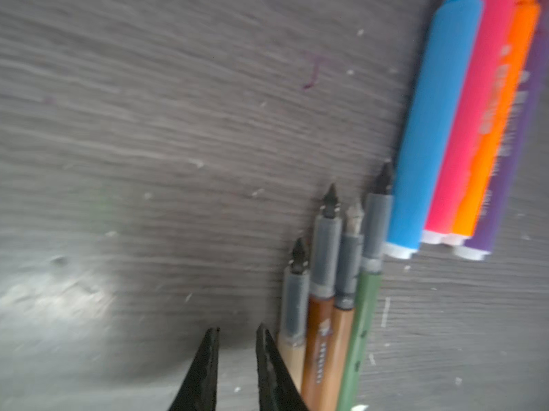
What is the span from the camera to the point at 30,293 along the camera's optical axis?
0.06 m

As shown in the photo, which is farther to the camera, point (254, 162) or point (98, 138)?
point (254, 162)

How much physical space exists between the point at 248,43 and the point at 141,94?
4.0 cm

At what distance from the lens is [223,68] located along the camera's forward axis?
3.10 inches

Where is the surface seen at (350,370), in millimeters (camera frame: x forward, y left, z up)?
(116, -35, -74)

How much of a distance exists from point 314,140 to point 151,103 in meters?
0.06

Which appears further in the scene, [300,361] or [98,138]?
[300,361]

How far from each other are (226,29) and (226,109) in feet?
0.08

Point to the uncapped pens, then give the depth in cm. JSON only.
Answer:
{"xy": [327, 302], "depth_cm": 10.2}

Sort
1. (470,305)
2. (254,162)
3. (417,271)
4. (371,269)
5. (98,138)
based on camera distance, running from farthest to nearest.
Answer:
(470,305) > (417,271) > (371,269) > (254,162) > (98,138)

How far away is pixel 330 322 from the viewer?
0.344 feet

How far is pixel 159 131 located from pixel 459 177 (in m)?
0.12

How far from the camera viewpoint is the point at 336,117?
3.97 inches

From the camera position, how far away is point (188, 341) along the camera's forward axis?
9.0cm

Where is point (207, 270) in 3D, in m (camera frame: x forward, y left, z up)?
(0.089, 0.027, -0.024)

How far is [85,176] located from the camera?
0.07m

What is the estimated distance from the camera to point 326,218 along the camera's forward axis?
0.322ft

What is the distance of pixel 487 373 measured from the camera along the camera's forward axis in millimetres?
187
